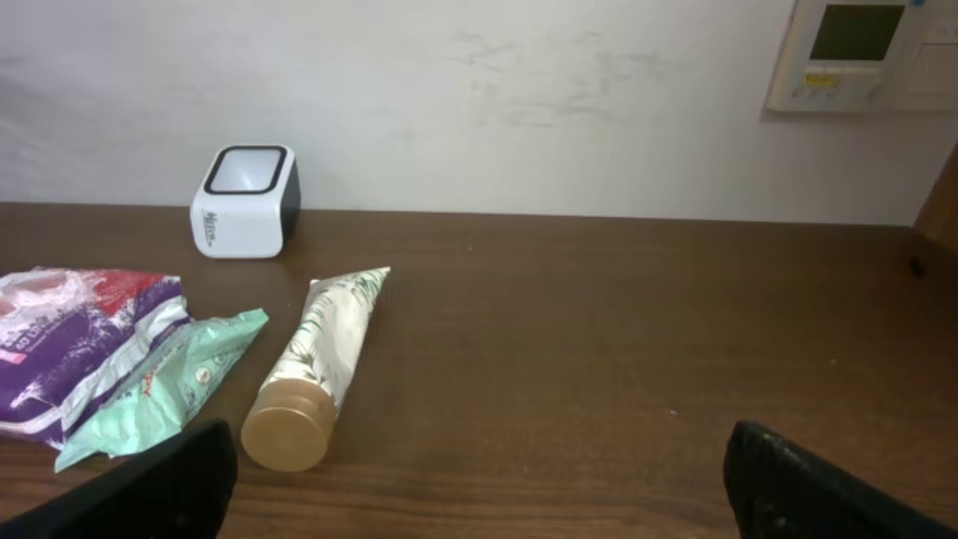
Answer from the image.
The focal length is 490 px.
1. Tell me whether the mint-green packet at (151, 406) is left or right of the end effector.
left
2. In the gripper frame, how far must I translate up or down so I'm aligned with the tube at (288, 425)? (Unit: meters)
0.121m down
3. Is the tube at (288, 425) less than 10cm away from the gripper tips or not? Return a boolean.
false
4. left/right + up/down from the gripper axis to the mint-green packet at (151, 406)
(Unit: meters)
0.188m to the left; 0.118m down
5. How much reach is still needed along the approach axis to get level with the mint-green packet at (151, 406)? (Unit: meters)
roughly 0.147m
